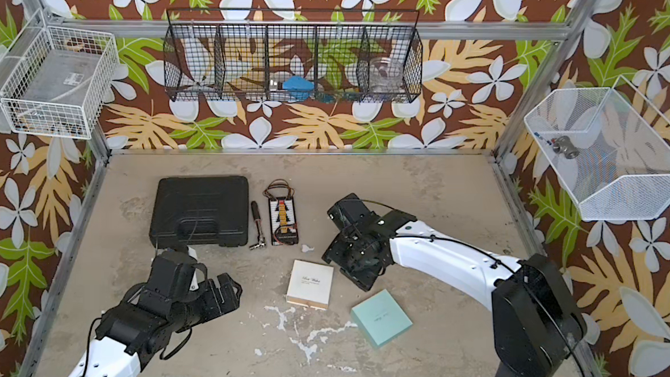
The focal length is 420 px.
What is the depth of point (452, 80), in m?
1.08
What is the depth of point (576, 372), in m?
0.85
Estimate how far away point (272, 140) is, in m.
1.25
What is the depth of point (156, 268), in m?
0.61
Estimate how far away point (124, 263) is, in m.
1.00
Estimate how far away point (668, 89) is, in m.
0.72
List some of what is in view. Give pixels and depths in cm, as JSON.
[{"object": "white wire basket", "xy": [55, 82], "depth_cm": 86.0}, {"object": "blue object in basket", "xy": [298, 86], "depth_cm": 96.6}, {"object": "black wire basket", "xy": [218, 56], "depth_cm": 98.6}, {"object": "white mesh basket", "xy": [618, 162], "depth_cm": 83.0}, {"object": "black plastic tool case", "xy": [193, 210], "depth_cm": 103.3}, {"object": "black charging board yellow connectors", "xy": [284, 230], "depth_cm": 104.0}]
